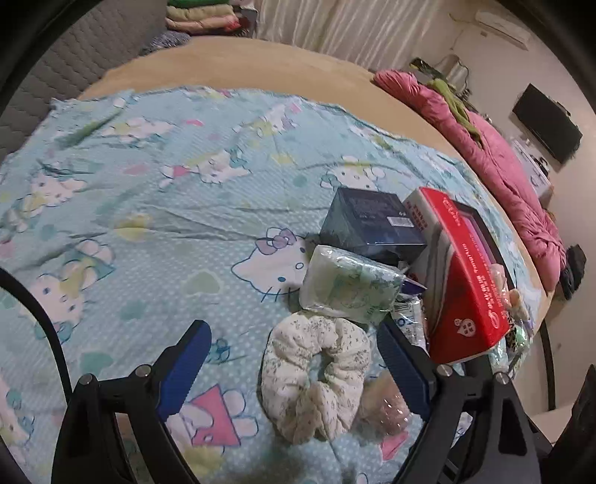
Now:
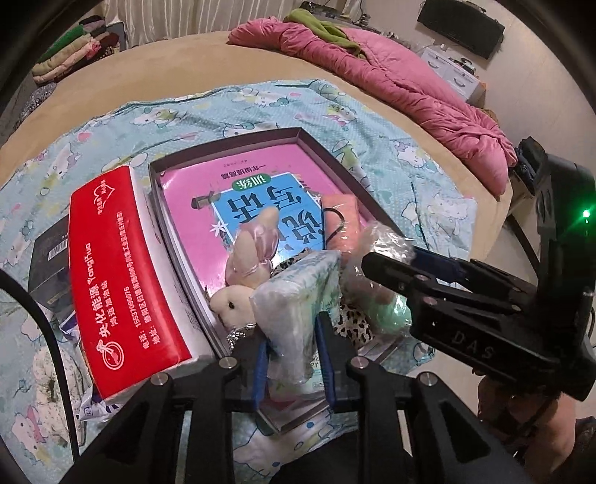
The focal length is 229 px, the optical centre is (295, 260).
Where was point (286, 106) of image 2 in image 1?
[450, 180]
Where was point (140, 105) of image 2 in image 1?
[348, 115]
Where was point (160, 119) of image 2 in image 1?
[374, 142]
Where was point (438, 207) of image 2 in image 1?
[524, 290]
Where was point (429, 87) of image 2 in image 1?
[522, 190]
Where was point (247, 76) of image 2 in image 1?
[414, 134]
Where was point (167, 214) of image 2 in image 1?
hidden
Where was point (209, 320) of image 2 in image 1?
hidden
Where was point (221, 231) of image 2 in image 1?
hidden
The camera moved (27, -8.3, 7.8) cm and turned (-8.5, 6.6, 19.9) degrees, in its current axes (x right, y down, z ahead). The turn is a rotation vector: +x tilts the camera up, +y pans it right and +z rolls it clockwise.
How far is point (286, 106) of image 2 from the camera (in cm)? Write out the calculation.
Match in image 1: (450, 180)
Lens distortion: too large to triangulate
Estimated depth ≈ 39.3 cm
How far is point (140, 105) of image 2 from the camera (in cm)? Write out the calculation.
Match in image 1: (348, 115)
Lens distortion: too large to triangulate
Estimated depth ≈ 31.8 cm
